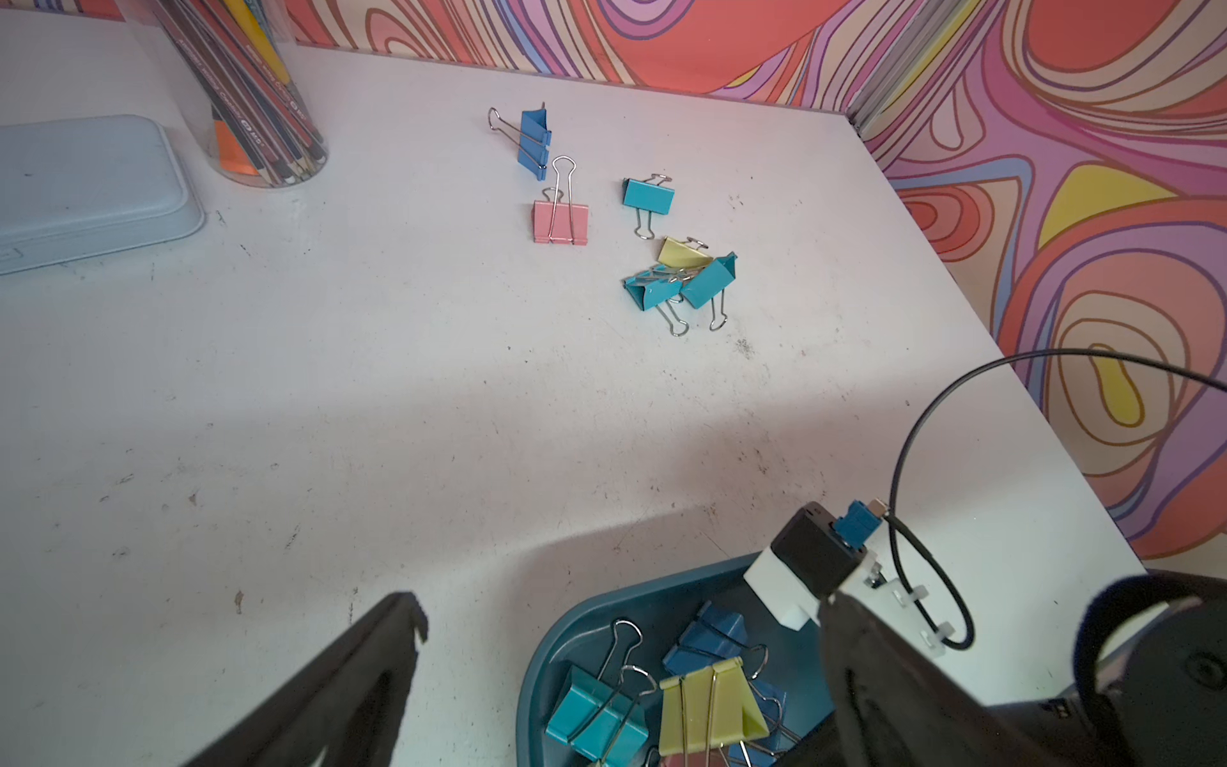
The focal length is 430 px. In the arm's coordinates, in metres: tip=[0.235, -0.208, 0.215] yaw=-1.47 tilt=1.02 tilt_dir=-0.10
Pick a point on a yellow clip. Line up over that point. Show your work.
Yellow clip: pixel (726, 720)
Spot straight below the gripper: (516, 633)
Offset right in the picture ~ 0.103 m
Offset up in the picture ~ -0.038 m
Picture right, in the arm's axes = (cos(yaw), sin(yaw)) = (cos(-1.47), sin(-1.47)) = (0.101, -0.995)
Picture up, in the arm's axes = (-sin(yaw), cos(yaw)) = (0.995, 0.101)
Move = offset right * picture right + offset up * picture up = 0.103 * (0.101, -0.995) + (-0.038) * (0.995, 0.101) = (-0.027, -0.106) m
Goal = tip + move = (0.235, -0.208) + (-0.027, -0.106) = (0.208, -0.314) m
Length of the move = sqrt((-0.027)**2 + (-0.106)**2) = 0.109 m
Lined up before moving (within 0.02 m)? 0.109 >= 0.02, so no
